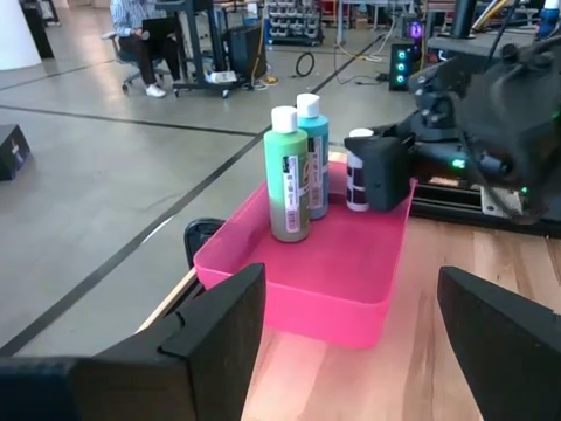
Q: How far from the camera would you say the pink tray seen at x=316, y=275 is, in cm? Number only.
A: 42.6
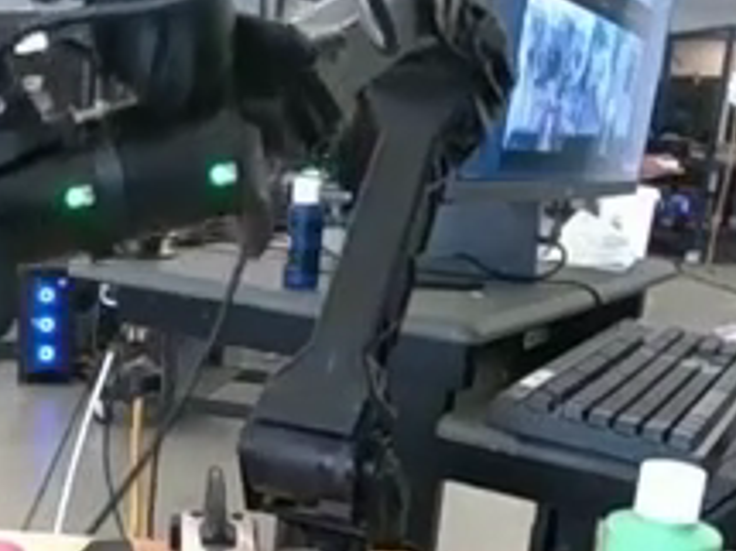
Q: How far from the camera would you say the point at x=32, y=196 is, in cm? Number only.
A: 41.9
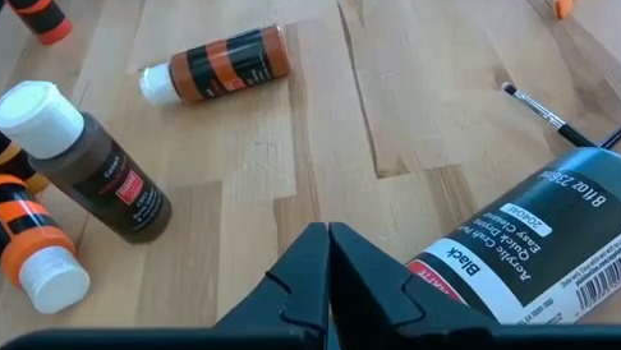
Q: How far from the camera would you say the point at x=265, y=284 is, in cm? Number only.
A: 7.1
